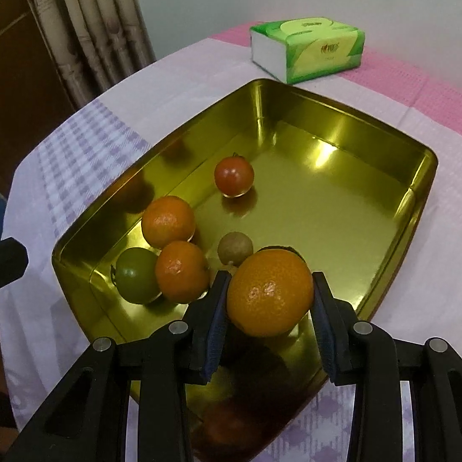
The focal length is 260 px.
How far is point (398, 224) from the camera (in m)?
0.18
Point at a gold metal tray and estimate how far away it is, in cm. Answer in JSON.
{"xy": [341, 185], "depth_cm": 20.3}
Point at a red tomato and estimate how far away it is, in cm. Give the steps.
Position in the image: (233, 174)
Edge pixels: (225, 158), (243, 194)
Size in pixels = √((243 - 225)² + (194 - 158)²) = 40 px
True size ≈ 3.0 cm
Distance from the camera = focal length · true size / size in pixels = 260 · 3.0 / 40 = 19.5 cm
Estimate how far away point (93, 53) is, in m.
0.70
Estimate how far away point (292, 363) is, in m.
0.13
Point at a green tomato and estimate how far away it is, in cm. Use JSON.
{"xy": [133, 274], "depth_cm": 13.8}
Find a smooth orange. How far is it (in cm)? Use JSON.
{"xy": [168, 219], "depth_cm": 15.8}
